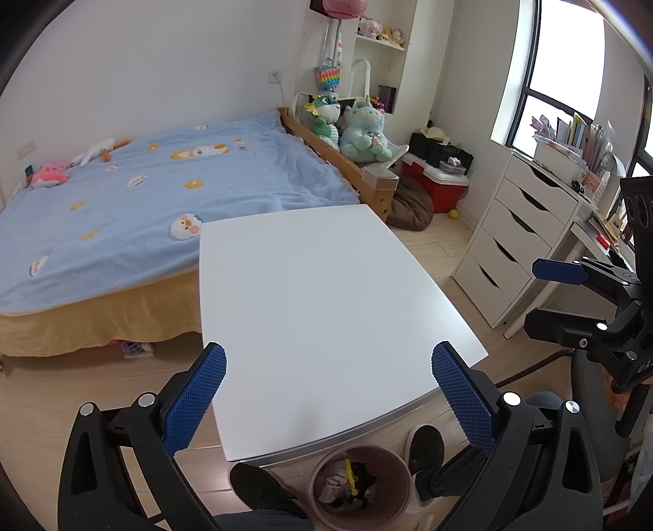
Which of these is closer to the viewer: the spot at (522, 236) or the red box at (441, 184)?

The spot at (522, 236)

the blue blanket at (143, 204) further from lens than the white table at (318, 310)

Yes

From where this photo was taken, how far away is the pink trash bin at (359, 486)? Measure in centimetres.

Roughly 45.7cm

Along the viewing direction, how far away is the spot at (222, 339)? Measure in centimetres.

Roughly 26.5cm

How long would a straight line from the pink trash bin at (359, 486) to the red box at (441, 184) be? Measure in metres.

Roughly 1.560m

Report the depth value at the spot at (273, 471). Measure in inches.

Roughly 19.8in

